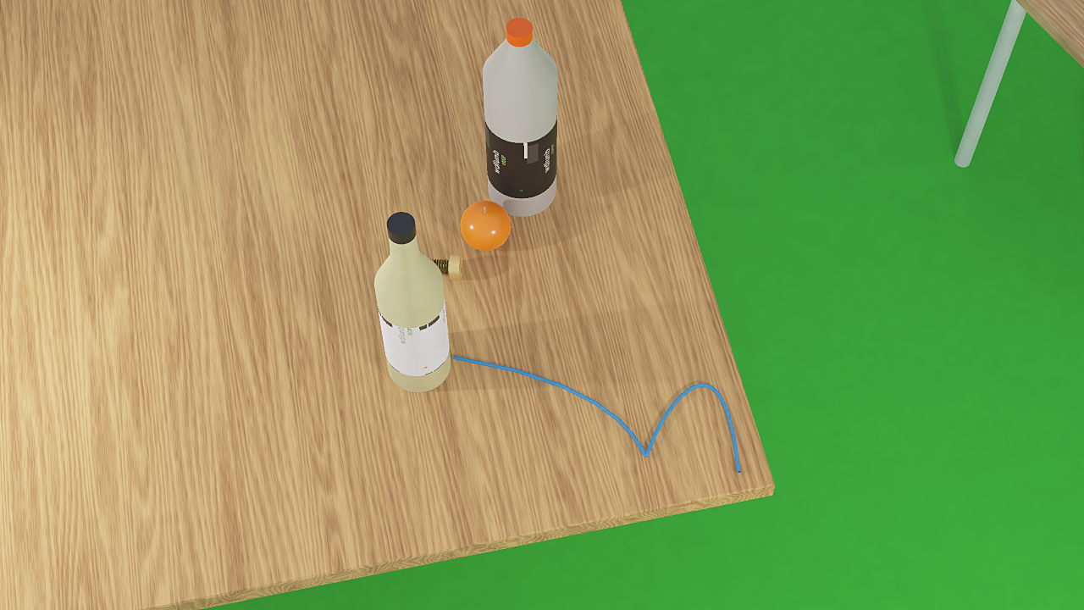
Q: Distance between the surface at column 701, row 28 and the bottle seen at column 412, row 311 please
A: 1.46 m
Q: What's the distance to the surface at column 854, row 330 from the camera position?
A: 2.74 m
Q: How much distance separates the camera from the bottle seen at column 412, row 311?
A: 1.79 m
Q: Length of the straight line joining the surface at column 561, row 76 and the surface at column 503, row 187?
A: 0.24 m
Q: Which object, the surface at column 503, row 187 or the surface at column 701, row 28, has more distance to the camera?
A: The surface at column 701, row 28
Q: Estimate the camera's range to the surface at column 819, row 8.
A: 3.11 m
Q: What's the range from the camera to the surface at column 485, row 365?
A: 1.97 m
